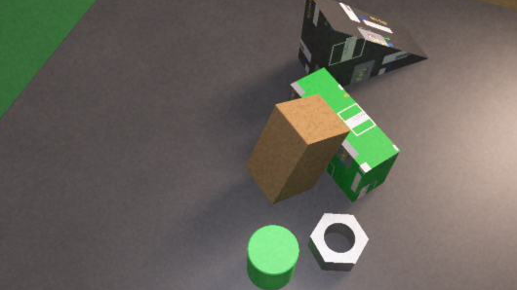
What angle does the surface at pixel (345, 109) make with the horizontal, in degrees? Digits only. 0
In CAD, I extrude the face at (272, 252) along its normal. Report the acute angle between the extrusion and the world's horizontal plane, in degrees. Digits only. 90
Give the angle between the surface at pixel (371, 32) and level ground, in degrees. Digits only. 34
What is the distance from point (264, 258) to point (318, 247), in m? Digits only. 0.05
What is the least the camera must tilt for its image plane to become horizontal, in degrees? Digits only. 32
